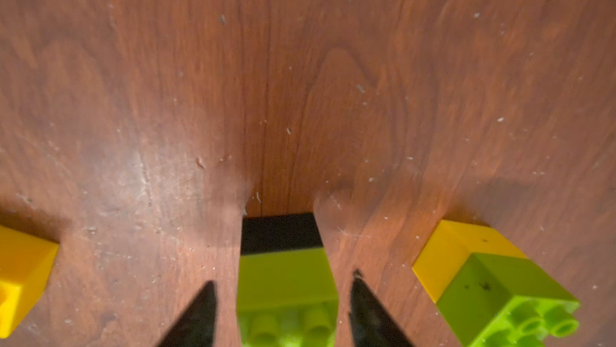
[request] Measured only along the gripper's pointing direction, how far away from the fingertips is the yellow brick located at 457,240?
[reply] 19 mm
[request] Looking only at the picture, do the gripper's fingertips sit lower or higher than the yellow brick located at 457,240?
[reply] lower
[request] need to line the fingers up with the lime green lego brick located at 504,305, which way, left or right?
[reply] right
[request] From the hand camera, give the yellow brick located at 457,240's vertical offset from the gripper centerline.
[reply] 11 mm up
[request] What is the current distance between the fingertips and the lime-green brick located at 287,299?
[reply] 26 mm
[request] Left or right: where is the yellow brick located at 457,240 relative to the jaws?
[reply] right
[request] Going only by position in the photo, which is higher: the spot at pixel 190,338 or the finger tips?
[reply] the finger tips
